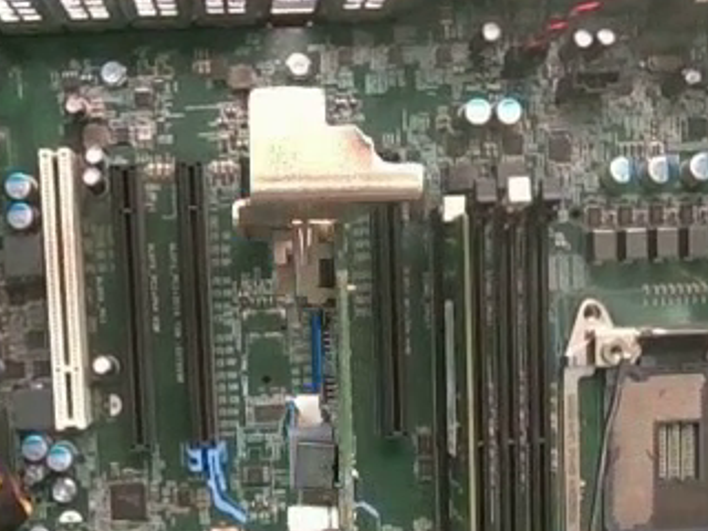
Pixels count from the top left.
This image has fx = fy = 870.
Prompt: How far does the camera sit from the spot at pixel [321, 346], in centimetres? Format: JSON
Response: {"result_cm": 27.9}

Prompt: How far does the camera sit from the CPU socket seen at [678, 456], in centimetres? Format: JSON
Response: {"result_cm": 29.6}

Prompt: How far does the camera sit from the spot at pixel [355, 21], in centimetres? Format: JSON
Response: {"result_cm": 28.5}

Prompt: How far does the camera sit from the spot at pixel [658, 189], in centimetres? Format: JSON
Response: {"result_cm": 29.8}

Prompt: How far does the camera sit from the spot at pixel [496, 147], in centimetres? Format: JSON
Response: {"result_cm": 29.2}

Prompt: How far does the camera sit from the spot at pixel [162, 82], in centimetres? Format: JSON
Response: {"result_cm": 27.8}

